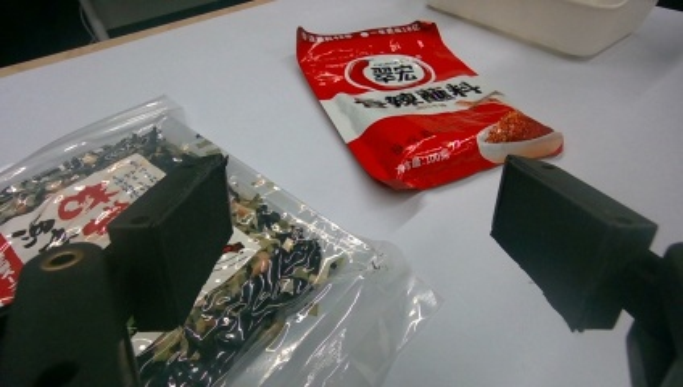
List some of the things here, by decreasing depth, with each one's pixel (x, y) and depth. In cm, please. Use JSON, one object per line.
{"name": "red seasoning packet", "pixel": [413, 115], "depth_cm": 25.5}
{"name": "clear plastic food bag", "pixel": [292, 297], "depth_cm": 16.3}

